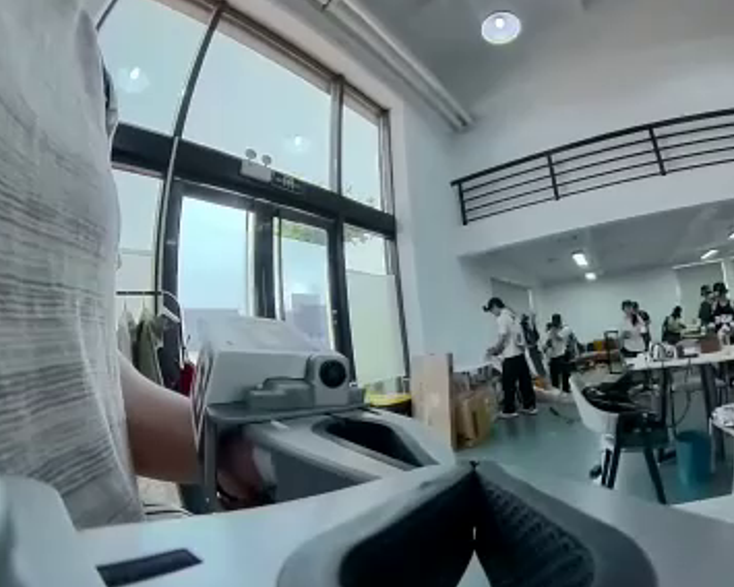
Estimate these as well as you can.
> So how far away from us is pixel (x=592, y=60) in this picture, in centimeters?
297.1 cm.
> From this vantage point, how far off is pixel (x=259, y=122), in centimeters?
293.8 cm.
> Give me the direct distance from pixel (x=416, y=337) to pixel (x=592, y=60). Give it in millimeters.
4520 mm.
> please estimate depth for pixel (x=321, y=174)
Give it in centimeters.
336.7 cm.
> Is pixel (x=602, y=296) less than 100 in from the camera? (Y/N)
N.
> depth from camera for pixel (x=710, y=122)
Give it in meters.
1.988 m.
